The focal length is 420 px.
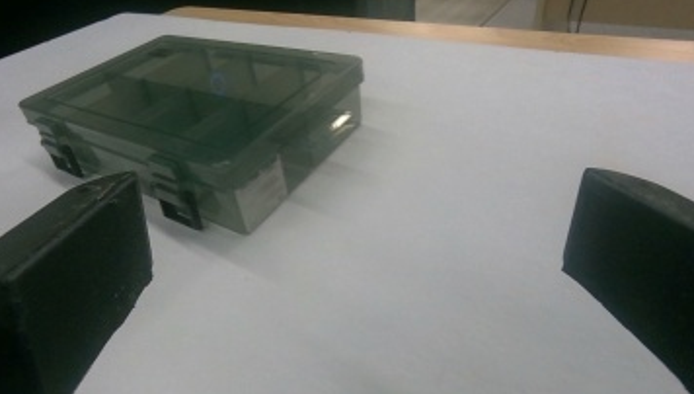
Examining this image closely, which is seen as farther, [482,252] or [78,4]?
[78,4]

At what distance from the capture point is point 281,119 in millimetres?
216

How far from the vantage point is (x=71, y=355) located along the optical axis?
6.4 centimetres

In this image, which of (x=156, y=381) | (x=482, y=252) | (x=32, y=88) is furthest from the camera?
(x=32, y=88)

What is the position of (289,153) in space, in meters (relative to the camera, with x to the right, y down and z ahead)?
(-0.031, -0.024, 0.229)

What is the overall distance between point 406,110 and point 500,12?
248.2 centimetres

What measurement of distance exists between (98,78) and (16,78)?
25.4cm

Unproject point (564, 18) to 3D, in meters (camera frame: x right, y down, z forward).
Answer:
(0.683, -0.562, 1.355)

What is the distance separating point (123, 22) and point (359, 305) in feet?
2.006

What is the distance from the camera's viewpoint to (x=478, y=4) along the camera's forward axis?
2597 mm

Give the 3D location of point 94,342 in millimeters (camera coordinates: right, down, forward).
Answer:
(-43, 25, 70)

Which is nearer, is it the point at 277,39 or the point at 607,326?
the point at 607,326

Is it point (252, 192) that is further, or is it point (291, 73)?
point (291, 73)

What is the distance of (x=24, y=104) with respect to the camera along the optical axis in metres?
0.272

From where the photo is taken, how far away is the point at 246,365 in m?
0.158

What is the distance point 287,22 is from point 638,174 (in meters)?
0.457

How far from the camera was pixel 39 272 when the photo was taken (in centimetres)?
5.8

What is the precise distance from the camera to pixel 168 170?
20.2 centimetres

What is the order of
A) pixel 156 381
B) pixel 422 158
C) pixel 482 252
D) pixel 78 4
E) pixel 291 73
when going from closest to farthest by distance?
pixel 156 381
pixel 482 252
pixel 422 158
pixel 291 73
pixel 78 4

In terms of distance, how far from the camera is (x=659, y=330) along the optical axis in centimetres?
6.5

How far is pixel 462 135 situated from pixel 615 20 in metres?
1.321

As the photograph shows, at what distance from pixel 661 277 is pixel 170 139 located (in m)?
0.205

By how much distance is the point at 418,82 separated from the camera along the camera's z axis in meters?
0.333
